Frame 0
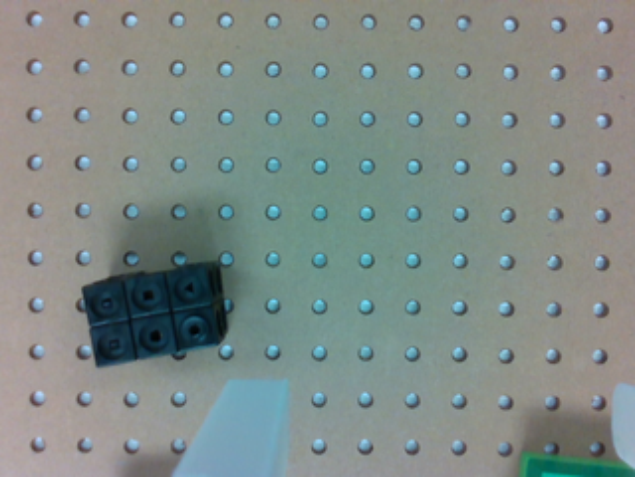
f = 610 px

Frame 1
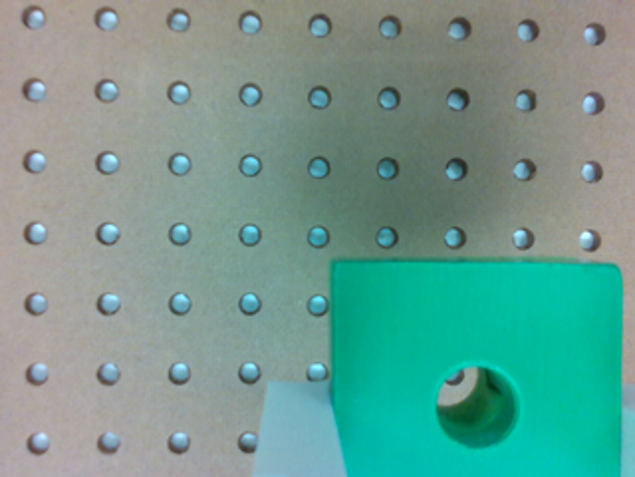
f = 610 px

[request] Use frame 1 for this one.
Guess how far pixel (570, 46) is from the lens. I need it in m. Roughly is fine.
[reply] About 0.23 metres.
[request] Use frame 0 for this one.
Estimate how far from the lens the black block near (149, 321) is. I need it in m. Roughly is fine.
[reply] About 0.29 metres.
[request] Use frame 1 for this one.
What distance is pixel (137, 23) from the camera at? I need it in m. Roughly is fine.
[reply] About 0.22 metres.
